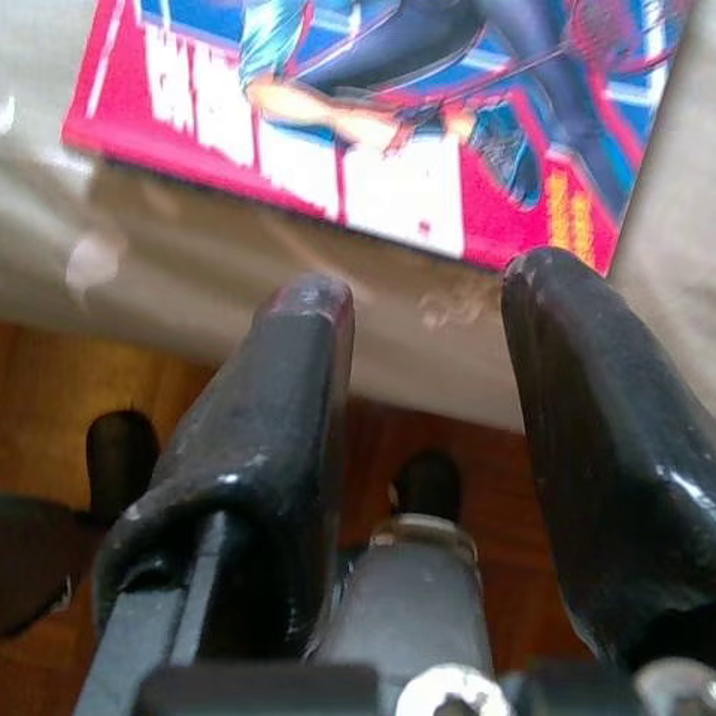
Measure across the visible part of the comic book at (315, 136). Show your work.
Real size ≈ 22.7 cm
Opposite edges: (64, 136), (648, 136)
Apparent size = 648 - 64 = 584 px
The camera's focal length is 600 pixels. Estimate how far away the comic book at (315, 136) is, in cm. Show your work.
Distance from the camera = focal length × real size / apparent size = 600 × 22.7 / 584 = 23.3 cm
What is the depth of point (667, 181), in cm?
22.9
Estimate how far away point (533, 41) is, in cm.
22.5
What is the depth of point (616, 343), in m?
0.068
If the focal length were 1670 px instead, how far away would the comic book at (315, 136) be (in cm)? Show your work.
Distance from the camera = focal length × real size / apparent size = 1670 × 22.7 / 584 = 64.9 cm
